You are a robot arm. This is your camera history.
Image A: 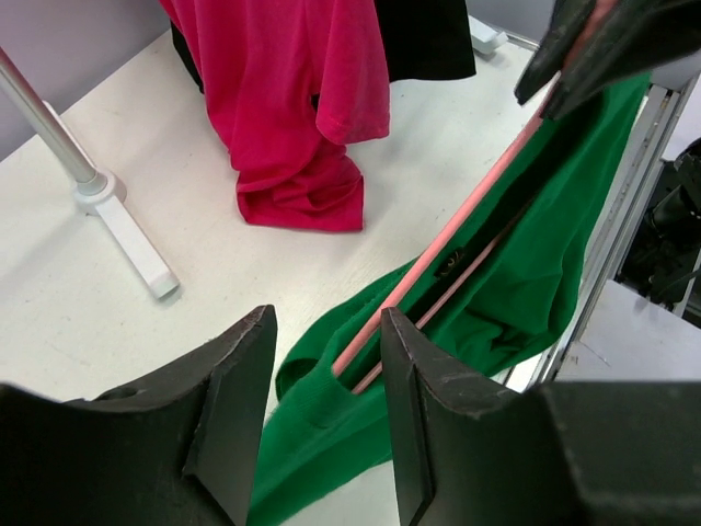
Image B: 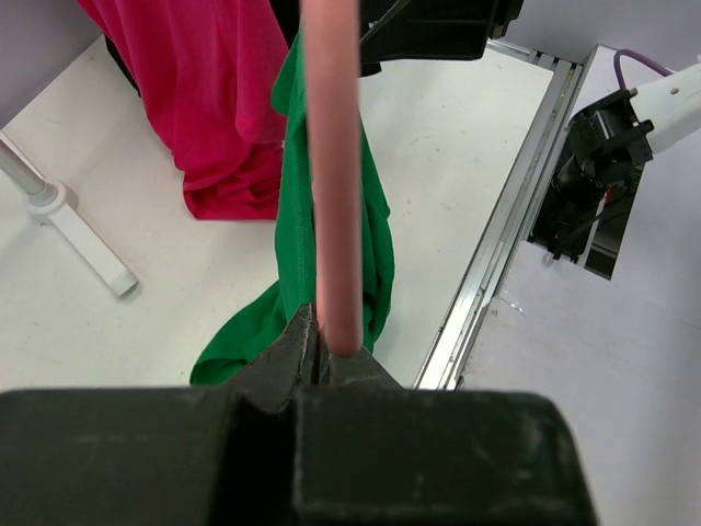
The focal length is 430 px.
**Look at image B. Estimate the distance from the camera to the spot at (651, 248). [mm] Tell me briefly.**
Depth: 567 millimeters.

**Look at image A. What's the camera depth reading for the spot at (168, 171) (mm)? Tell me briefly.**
Close to 576 millimeters.

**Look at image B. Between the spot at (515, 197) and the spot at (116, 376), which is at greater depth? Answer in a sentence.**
That would be the spot at (515, 197).

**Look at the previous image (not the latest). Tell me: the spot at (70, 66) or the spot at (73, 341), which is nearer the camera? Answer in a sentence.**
It's the spot at (73, 341).

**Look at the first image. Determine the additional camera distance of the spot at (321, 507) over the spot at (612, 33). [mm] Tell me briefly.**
by 284 millimeters

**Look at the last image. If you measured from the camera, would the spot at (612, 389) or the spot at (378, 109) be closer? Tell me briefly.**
the spot at (612, 389)

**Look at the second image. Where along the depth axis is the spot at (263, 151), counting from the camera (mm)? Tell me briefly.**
559 millimeters from the camera.

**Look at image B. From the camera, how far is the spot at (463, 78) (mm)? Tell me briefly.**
Maybe 678 millimeters.

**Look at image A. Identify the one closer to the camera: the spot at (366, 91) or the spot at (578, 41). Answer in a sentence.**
I'd say the spot at (578, 41).

